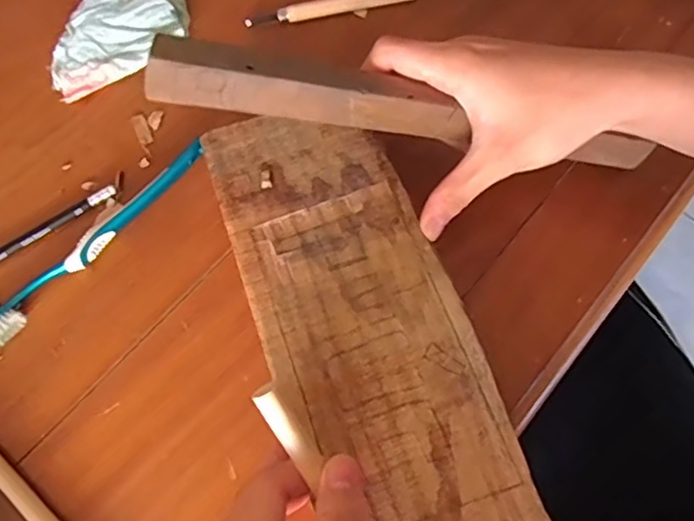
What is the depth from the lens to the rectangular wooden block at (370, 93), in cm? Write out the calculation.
Opposite edges: (147, 67), (655, 145)
Real span across the view ≈ 30.1 cm
Span in the image = √((655 - 147)² + (145 - 67)²) = 514 px
Focal length ≈ 600 px
Distance from the camera = focal length · real span / span in the image = 600 · 30.1 / 514 = 35.1 cm
